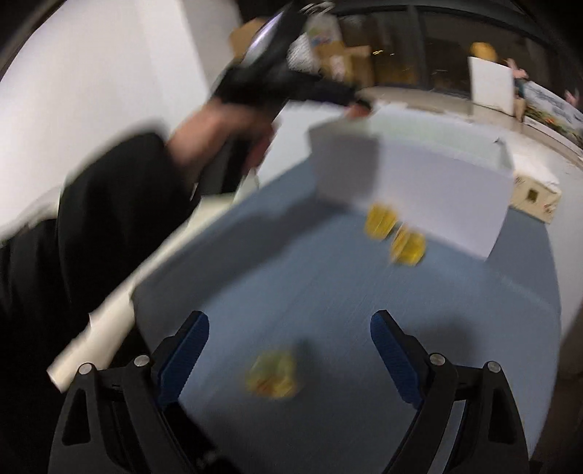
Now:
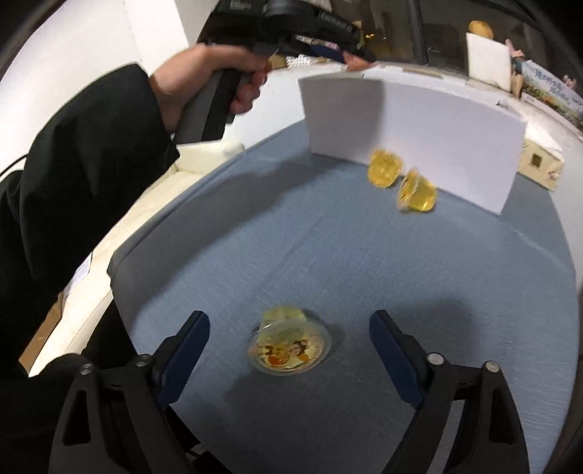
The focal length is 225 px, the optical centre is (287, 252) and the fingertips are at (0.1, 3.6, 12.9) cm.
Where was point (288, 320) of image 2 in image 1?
[292, 356]
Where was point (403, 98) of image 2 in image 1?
[397, 156]
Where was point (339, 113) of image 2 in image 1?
[341, 165]
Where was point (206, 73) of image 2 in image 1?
[219, 141]
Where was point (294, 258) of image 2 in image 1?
[298, 305]
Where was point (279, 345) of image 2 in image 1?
[285, 373]
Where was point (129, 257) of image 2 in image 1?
[152, 291]
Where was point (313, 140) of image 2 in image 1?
[318, 185]
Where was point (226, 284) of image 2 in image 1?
[239, 324]
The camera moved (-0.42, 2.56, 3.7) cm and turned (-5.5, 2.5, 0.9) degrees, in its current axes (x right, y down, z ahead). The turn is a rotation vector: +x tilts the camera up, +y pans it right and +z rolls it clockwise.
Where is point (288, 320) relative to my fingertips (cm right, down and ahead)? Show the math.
Match in image 1: (292, 356)
Lens distortion: too large to triangulate
Depth ≈ 13.1 cm
Right of the camera ≈ 0.0 cm
Down from the camera ≈ 4.1 cm
Offset = (right, down, depth) - fingertips = (0.0, 4.1, 13.1) - (0.1, 3.6, 12.9) = (-0.1, 0.5, 0.2) cm
Would closing now pinch that exact spot? yes
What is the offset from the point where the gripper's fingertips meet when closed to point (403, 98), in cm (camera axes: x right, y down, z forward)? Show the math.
Match in image 1: (397, 156)
Lens distortion: too large to triangulate
Depth ≈ 16.9 cm
Right of the camera ≈ 12.0 cm
Down from the camera ≈ -15.8 cm
Offset = (right, down, depth) - fingertips = (12.0, -15.8, 16.9) - (0.1, 3.6, 12.9) = (11.9, -19.4, 4.0) cm
Would closing now pinch that exact spot? no
